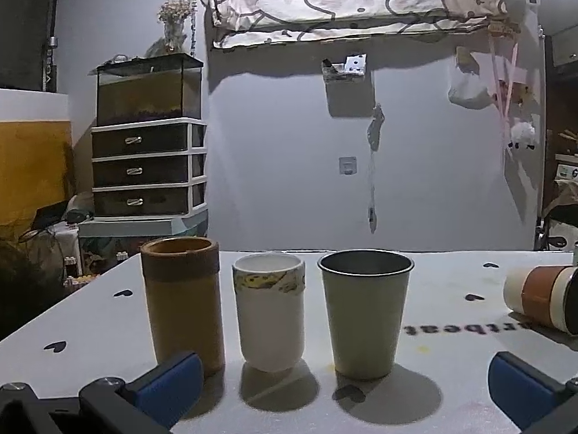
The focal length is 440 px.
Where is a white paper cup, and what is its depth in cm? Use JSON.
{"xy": [267, 279], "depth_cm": 35.3}
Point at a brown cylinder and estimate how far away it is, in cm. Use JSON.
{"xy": [180, 269], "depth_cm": 34.2}
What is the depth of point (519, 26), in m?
1.213
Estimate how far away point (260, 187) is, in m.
1.378
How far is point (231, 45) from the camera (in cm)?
122.2
